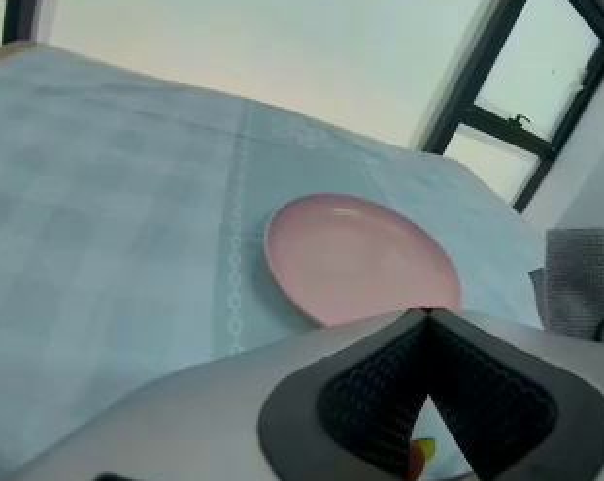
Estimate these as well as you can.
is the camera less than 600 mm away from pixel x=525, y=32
no
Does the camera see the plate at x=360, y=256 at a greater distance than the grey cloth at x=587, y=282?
yes
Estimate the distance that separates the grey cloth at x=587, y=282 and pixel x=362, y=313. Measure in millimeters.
about 233 mm
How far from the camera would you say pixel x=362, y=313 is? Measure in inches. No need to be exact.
about 13 in
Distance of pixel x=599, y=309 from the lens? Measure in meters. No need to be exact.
about 0.10 m
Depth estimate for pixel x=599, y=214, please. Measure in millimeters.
about 1197 mm
